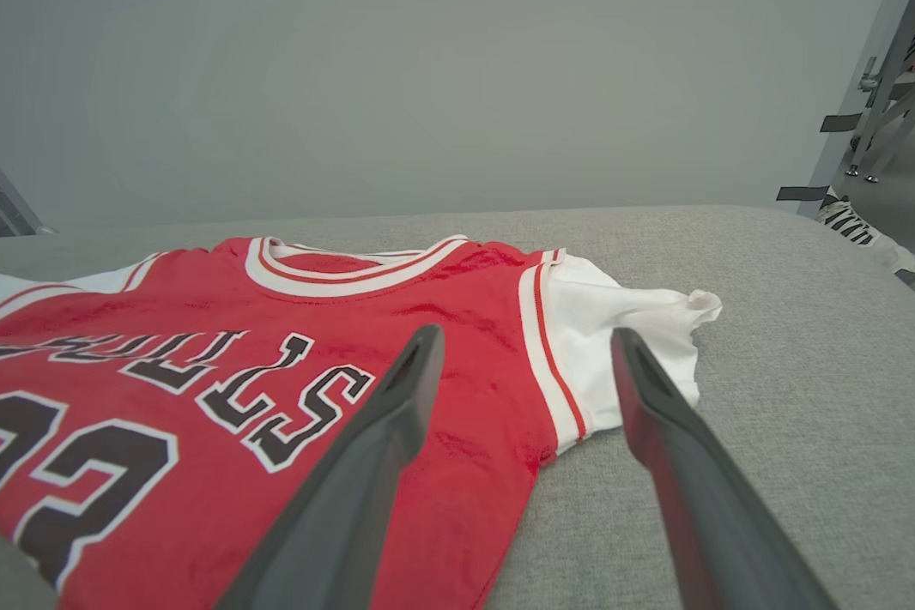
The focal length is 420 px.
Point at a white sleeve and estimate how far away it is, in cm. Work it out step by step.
Pixel: (584, 304)
Edges: (529, 360), (720, 301)
Span in pixels = √((720 - 529)² + (360 - 301)²) = 200 px
Real span ≈ 10.6 cm
Depth = focal length · real span / span in pixels = 420 · 10.6 / 200 = 22.3 cm
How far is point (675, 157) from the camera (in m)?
0.533
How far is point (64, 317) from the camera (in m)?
0.228
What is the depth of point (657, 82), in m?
0.478
